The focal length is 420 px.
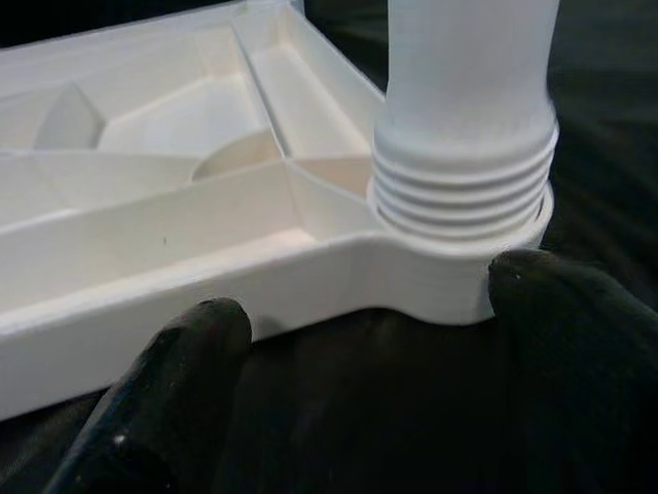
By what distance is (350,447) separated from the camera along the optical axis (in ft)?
0.386

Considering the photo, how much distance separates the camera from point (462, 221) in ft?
0.353

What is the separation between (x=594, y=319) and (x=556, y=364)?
0.040 feet

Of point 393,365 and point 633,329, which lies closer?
point 633,329

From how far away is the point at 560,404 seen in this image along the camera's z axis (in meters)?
0.075

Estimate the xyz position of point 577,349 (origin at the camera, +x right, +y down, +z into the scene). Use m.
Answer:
(0.042, 0.018, 0.070)

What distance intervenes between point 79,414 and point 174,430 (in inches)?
3.67

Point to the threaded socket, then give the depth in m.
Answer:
(444, 280), 0.121 m

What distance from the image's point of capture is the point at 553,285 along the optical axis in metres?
0.078

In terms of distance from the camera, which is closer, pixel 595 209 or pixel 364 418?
pixel 364 418

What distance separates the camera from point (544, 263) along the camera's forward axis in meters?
0.087

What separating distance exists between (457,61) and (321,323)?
0.092m

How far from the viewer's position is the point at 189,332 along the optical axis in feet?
0.252

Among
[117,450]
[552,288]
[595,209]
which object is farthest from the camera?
[595,209]

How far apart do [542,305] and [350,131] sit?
0.170 metres

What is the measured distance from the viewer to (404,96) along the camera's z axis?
0.330ft

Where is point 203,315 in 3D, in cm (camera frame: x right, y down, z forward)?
(-2.6, 1.5, 8.6)

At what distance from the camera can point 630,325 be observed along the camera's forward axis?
0.064 meters
